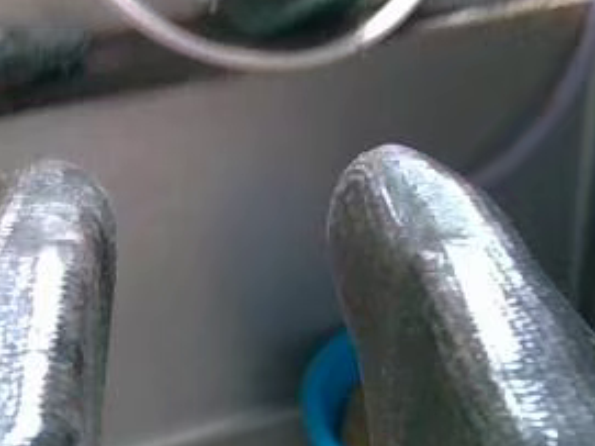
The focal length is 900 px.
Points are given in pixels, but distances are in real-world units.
Prompt: how far point column 27, row 75 from point column 319, row 433
Roughly is fine.
Response: Approx. 9 inches

Prompt: what depth is point column 319, row 433 at
Roughly is fine.
Response: Approx. 18 inches

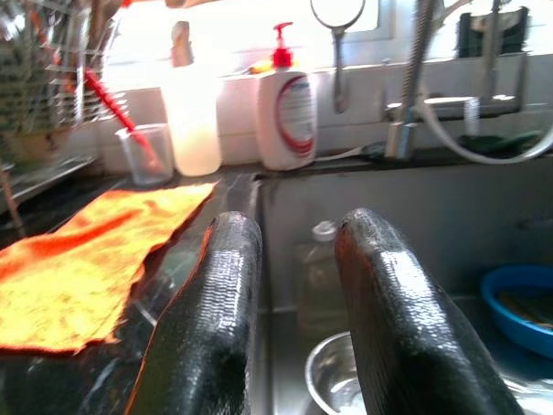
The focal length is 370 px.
Prompt: how far point column 97, row 336 from point column 171, row 133
Roughly is fine.
Response: Approx. 14 inches

Prompt: what depth is point column 416, row 84 at
Roughly is fine.
Response: Approx. 13 inches

